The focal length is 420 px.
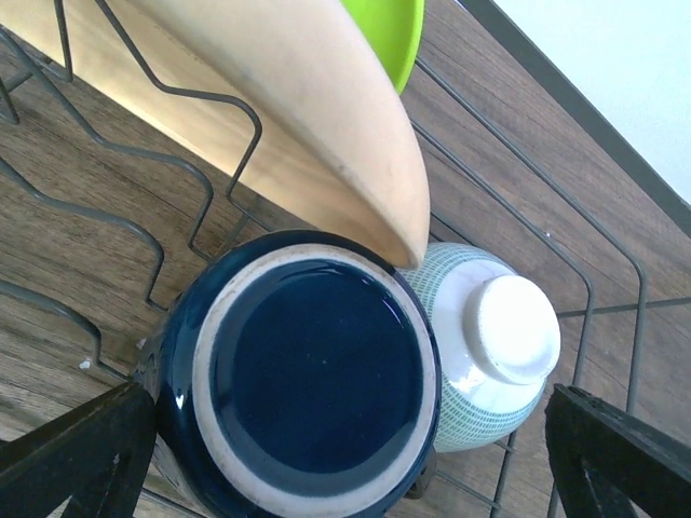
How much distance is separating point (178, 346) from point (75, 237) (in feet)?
0.41

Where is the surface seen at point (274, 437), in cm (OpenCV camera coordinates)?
(-1.6, 4.2, 9.8)

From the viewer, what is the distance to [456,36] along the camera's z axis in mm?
356

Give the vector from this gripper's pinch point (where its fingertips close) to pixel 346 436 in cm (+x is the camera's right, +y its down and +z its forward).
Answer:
(-0.1, 1.1, 1.1)

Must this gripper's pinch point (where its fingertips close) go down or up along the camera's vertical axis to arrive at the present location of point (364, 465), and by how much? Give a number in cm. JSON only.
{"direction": "down", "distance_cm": 1.8}

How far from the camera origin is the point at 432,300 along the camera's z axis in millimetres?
189

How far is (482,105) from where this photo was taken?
1.136 ft

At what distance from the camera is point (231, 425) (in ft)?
0.31

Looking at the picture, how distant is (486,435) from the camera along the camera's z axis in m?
0.18

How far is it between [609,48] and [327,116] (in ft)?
3.73

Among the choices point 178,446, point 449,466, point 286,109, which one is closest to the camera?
point 286,109

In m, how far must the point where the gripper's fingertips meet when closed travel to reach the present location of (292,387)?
0.02

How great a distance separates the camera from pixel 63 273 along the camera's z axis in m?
0.18

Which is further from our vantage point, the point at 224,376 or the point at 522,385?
the point at 522,385

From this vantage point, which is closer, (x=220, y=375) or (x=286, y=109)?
(x=286, y=109)

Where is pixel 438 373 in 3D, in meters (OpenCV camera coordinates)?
(0.029, 0.035, 0.128)

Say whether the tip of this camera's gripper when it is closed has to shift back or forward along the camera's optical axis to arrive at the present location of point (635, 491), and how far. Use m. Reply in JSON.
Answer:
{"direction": "back", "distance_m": 0.029}

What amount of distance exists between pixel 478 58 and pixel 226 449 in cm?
37.3

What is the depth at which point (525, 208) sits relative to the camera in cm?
33.5

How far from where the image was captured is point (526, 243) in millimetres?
324

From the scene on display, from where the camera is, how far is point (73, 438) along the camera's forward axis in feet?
0.22

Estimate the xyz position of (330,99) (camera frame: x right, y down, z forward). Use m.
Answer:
(-0.002, -0.028, 0.074)

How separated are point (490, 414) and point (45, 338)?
0.615ft

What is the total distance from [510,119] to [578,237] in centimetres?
11.7

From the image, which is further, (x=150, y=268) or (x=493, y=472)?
(x=493, y=472)

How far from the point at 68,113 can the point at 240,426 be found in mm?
181

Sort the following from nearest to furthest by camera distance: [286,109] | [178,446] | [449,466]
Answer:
[286,109]
[178,446]
[449,466]
